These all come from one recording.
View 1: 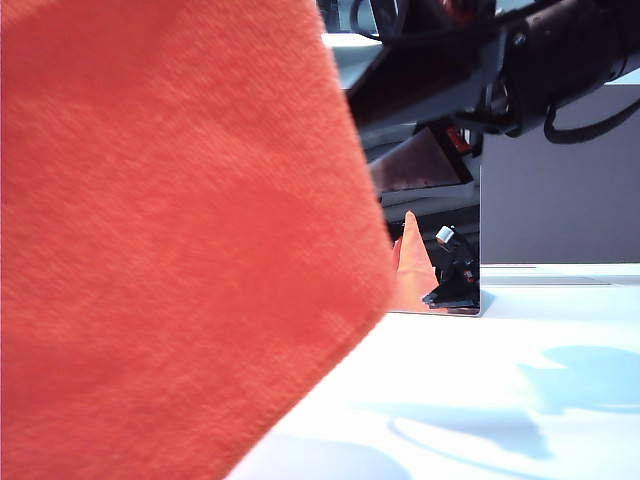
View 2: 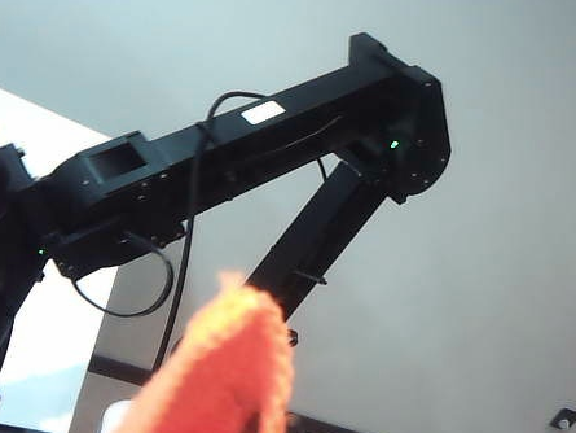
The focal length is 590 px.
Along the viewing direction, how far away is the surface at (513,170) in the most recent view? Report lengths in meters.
1.45 m
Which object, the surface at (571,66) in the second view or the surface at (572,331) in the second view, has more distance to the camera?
the surface at (572,331) in the second view
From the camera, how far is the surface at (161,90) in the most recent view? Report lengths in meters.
1.30 m
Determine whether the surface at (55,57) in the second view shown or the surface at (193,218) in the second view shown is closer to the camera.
the surface at (193,218) in the second view shown
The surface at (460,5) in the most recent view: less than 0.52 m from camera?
no
